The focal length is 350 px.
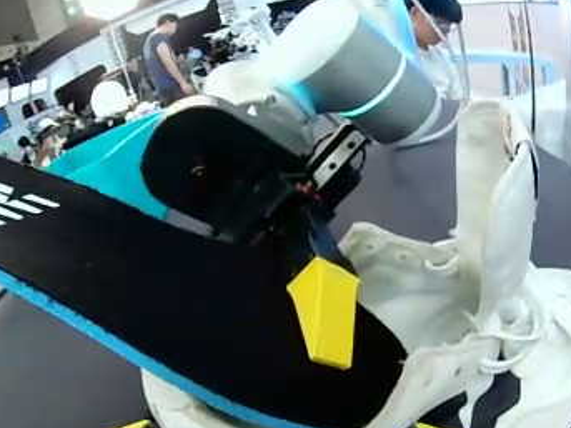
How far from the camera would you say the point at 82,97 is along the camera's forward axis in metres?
5.493

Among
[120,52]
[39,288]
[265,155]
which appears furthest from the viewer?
[120,52]

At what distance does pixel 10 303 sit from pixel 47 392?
28.7 centimetres

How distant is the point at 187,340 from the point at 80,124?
282.6 centimetres

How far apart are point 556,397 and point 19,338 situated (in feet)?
1.779

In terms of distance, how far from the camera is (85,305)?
0.080 m

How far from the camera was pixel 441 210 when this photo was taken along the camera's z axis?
37.2 cm

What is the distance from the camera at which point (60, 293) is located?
78 mm

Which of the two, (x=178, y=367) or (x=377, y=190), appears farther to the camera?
(x=377, y=190)

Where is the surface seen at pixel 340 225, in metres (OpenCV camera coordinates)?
(0.060, 0.012, 0.386)

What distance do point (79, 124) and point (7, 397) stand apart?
8.541ft

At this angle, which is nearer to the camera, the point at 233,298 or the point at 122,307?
the point at 122,307

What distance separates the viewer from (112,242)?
0.102m

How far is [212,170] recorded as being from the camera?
0.623ft

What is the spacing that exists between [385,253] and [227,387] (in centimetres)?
9.9

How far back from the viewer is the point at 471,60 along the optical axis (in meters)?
1.802

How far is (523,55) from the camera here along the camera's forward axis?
6.090 feet

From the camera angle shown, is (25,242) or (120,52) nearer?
(25,242)

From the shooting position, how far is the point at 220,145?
18.6cm

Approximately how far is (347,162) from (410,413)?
0.127 metres

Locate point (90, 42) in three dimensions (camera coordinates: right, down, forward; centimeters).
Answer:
(-375.5, -367.8, 569.6)

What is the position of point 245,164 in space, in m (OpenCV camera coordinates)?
(-0.022, -0.028, 0.193)

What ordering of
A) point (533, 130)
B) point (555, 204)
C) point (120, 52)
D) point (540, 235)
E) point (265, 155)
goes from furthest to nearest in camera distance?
1. point (120, 52)
2. point (533, 130)
3. point (555, 204)
4. point (540, 235)
5. point (265, 155)
